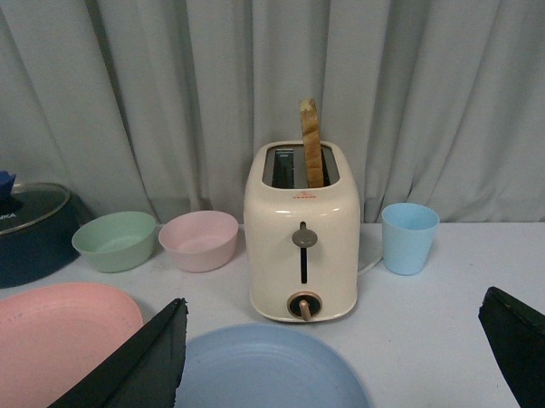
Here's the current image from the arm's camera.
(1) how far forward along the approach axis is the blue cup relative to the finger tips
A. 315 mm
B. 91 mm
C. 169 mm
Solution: A.
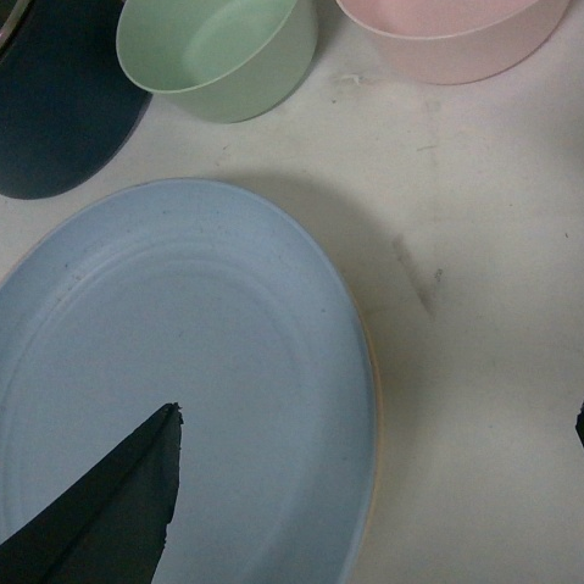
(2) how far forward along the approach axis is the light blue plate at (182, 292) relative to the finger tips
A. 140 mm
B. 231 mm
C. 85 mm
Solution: A.
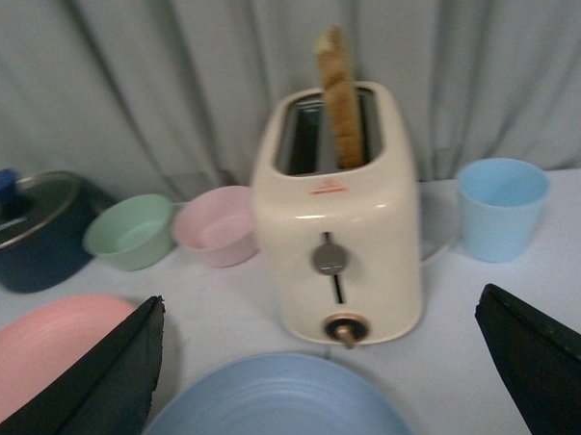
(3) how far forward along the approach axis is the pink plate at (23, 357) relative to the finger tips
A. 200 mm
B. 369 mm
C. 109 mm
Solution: A.
